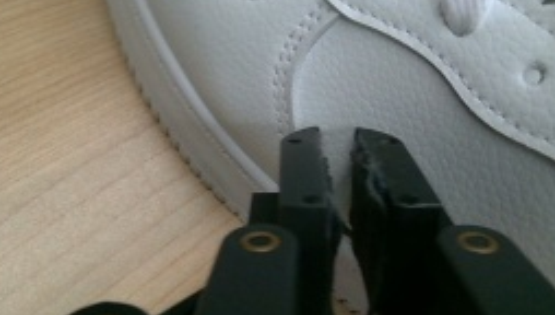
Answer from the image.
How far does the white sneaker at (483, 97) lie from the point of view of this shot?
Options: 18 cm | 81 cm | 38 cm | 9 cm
9 cm
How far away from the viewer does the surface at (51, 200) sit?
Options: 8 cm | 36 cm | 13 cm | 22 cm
13 cm
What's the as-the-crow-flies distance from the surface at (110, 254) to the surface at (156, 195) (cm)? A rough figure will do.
2 cm
